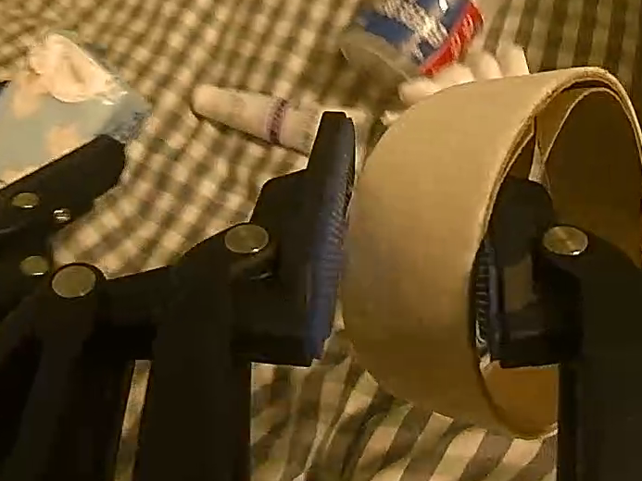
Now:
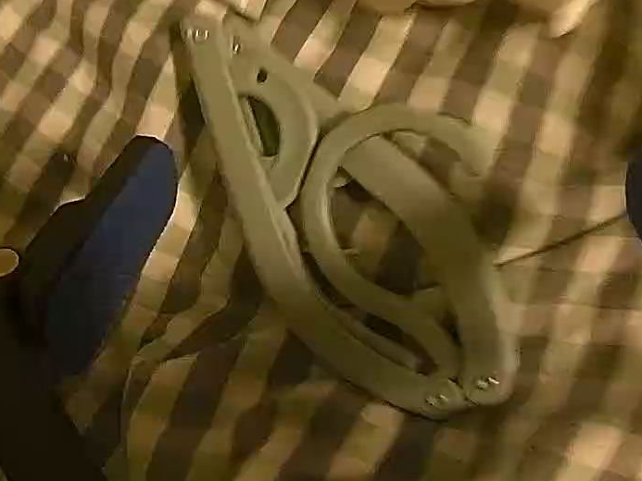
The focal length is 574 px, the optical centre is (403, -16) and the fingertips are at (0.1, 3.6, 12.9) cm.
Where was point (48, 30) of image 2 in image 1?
[233, 191]
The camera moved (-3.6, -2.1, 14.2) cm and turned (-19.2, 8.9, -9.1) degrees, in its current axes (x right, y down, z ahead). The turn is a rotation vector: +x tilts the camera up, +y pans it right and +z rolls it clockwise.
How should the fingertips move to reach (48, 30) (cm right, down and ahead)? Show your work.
Same point in image 1: (233, 191)
Lens distortion: too large to triangulate
Depth ≈ 16.9 cm
Right of the camera ≈ -12.2 cm
Down from the camera ≈ 1.6 cm
Offset = (right, down, depth) - fingertips = (-12.2, 1.6, 16.9) - (0.1, 3.6, 12.9) = (-12.3, -2.0, 4.0) cm
If I closed now, would that point be between the fingertips? no
